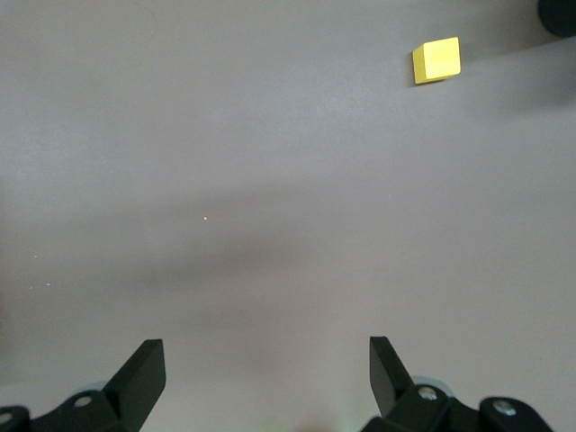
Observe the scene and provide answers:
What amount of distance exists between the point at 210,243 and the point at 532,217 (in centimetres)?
54.8

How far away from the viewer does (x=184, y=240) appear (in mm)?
600

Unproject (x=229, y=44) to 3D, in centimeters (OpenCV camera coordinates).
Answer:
(-9.5, -26.7, 53.5)

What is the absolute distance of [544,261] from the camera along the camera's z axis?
0.598 metres

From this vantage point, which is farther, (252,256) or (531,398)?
(531,398)

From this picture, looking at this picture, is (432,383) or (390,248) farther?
(432,383)

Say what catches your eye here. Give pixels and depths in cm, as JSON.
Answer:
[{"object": "block", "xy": [436, 59], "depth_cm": 49.5}]

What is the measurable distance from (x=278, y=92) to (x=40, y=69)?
1.239 feet

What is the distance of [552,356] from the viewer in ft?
2.082

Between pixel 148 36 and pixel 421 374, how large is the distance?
2.453 ft

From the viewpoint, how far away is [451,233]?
1.937 feet

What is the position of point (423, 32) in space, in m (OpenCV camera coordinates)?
(0.204, -0.283, 0.528)

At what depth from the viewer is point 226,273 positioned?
61.1 cm

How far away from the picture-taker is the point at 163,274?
614 millimetres

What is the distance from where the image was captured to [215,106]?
21.81 inches

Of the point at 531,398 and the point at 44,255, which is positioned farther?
the point at 531,398

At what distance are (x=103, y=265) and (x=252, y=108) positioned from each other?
0.377m

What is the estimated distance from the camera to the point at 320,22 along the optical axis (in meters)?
0.527
